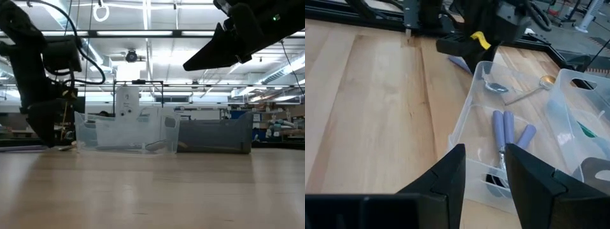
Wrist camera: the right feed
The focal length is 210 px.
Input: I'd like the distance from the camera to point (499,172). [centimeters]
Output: About 18.8 cm
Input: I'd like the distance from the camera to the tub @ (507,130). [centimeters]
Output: About 32.2 cm
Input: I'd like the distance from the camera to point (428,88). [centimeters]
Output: About 37.4 cm
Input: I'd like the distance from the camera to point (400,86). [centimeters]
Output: About 36.2 cm
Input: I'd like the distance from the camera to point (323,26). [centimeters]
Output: About 44.5 cm
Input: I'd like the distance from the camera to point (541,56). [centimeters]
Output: About 59.2 cm
